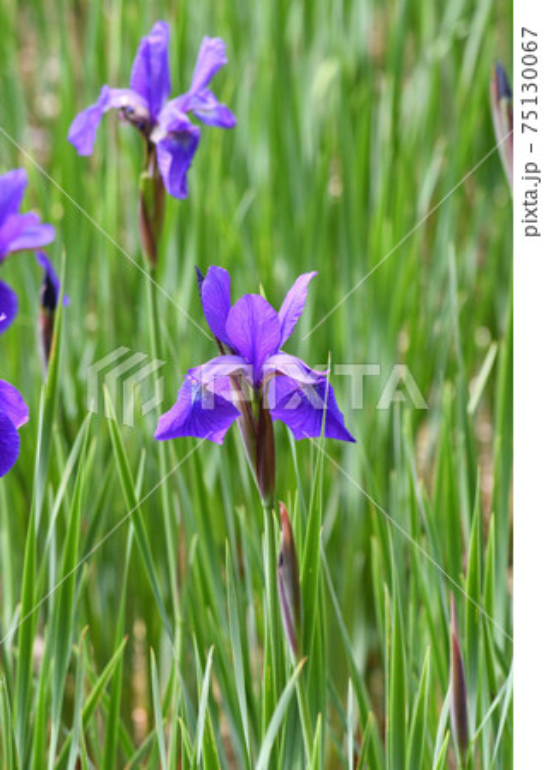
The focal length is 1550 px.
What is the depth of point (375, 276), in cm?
85.4
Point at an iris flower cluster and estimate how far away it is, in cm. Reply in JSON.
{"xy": [159, 110], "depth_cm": 69.1}
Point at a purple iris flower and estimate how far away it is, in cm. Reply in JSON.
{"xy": [252, 370], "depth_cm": 54.7}
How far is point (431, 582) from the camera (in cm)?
68.4
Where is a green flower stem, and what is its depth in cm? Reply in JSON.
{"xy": [163, 457], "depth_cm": 66.4}
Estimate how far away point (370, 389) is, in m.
0.853
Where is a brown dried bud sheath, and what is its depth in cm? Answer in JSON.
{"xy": [459, 692], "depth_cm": 59.5}
